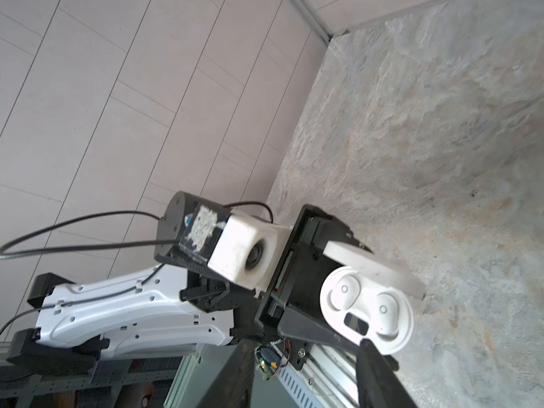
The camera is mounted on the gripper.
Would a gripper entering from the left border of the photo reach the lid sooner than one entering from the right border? no
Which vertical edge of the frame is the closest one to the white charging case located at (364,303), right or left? right
